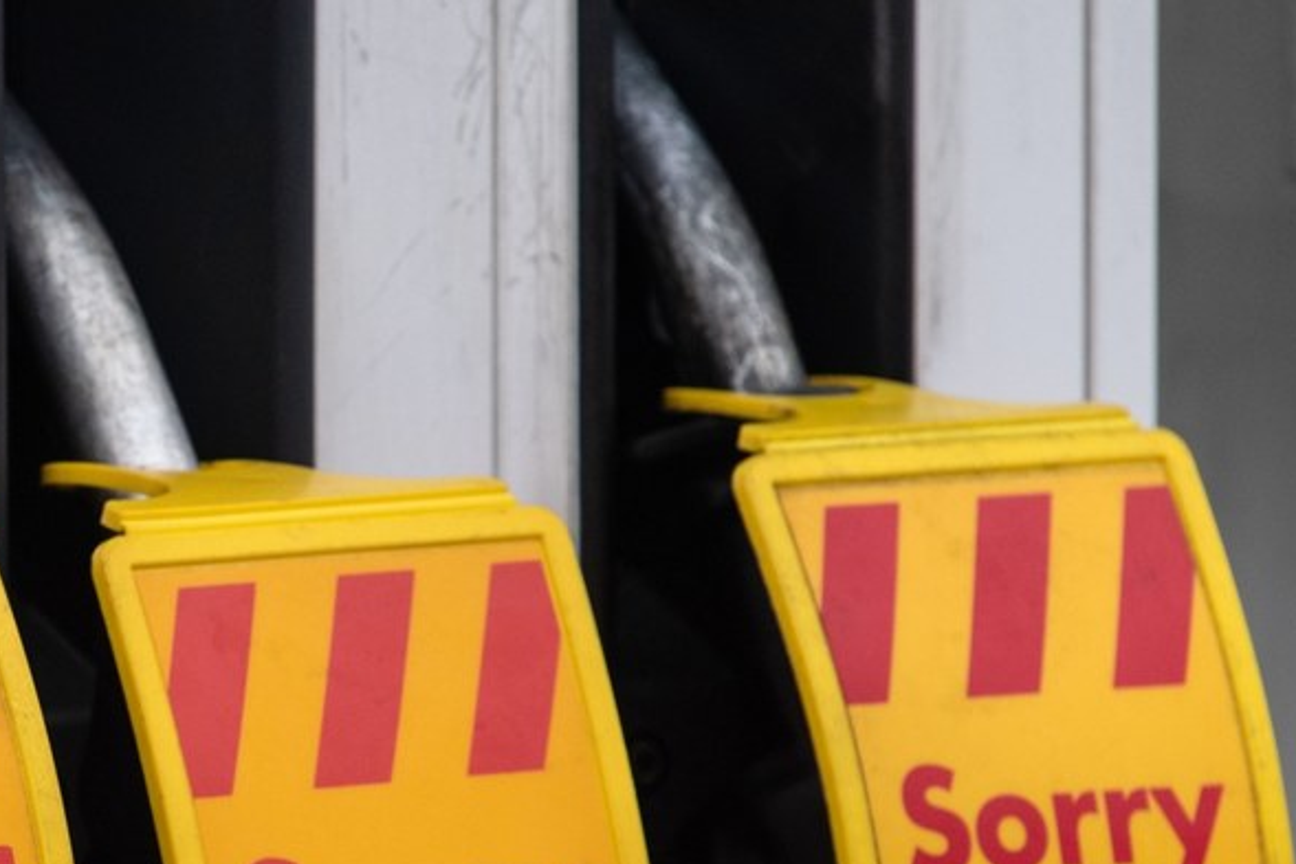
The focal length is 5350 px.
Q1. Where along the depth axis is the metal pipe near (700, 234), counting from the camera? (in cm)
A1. 127.5cm.

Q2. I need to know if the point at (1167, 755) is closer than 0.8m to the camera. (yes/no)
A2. No.

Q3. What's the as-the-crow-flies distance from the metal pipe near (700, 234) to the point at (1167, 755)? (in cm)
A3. 19.4cm.

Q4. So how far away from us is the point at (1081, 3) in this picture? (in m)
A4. 1.267m.

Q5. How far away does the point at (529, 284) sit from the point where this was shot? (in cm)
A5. 123.1cm.

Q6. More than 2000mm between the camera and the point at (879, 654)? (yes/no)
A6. No.

